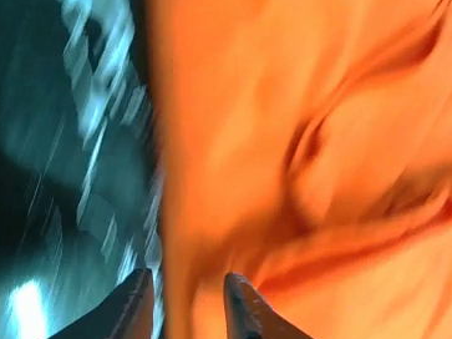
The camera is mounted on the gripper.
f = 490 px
Prompt: how far is the orange cloth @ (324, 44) away from the gripper tips
(Unit: inches) Roughly is fine. Digits only.
Response: 4

